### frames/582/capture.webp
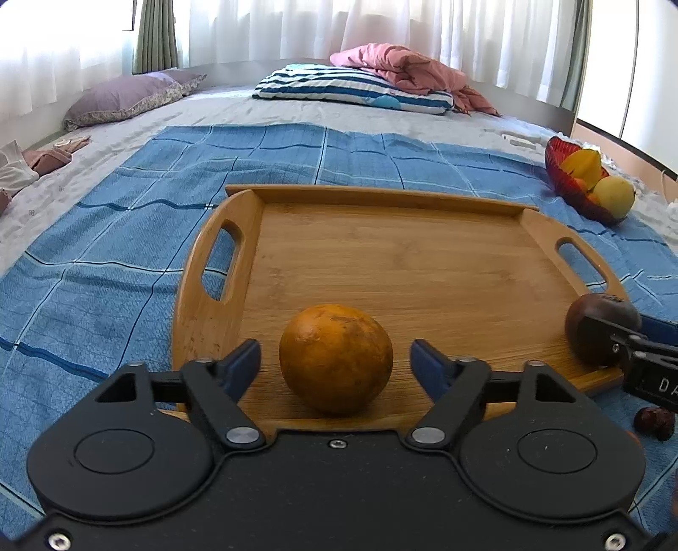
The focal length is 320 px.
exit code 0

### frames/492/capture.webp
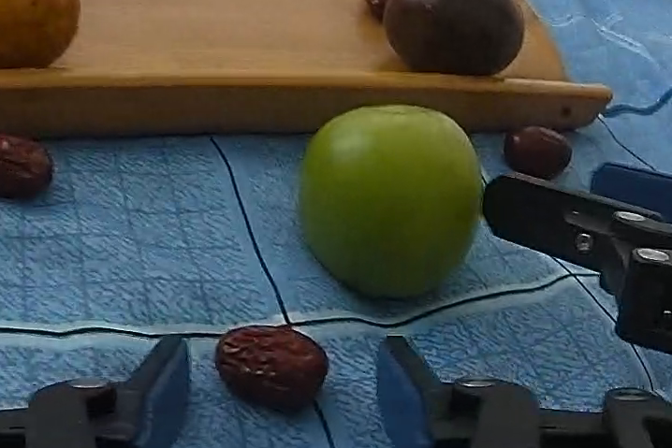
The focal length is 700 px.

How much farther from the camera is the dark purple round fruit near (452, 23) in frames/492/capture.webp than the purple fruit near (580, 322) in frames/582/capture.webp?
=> 4.9 in
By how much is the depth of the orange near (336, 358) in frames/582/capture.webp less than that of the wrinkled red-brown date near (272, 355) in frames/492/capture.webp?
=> 1.7 in
